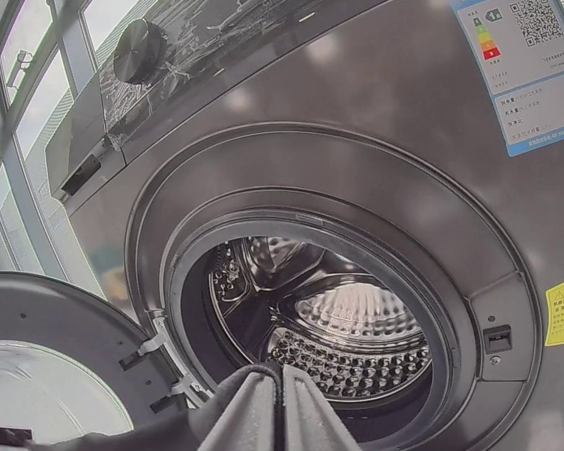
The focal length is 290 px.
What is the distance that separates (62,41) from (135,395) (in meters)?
1.778

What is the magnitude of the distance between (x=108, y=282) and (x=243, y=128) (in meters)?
0.326

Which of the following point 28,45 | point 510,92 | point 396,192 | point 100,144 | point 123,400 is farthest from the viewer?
point 28,45

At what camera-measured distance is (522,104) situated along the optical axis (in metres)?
0.129

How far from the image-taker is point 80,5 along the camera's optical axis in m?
1.129

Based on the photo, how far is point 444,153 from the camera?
16.0 cm

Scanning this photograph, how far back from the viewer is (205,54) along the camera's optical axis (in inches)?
7.53

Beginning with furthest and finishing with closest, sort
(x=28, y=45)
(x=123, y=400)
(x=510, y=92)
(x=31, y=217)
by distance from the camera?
(x=31, y=217), (x=28, y=45), (x=123, y=400), (x=510, y=92)

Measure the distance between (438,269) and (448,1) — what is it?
174mm

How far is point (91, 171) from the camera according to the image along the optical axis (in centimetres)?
30.7

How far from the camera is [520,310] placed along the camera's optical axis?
0.172 metres

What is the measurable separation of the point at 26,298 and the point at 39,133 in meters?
2.211

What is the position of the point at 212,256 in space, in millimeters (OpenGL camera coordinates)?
(-84, -38, -345)

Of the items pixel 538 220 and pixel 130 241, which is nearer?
pixel 538 220

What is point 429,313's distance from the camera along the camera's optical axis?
0.200m

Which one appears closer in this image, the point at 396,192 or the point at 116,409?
the point at 396,192

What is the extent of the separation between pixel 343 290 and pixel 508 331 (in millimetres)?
391

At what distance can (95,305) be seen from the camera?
0.322 m

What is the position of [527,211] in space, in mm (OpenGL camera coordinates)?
(152, 8, -148)

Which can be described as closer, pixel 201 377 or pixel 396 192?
pixel 396 192

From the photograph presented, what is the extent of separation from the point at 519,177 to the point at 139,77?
0.295 m

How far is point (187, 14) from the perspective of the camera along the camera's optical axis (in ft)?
0.620

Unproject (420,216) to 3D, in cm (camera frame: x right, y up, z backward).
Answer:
(9.4, 0.6, -18.5)
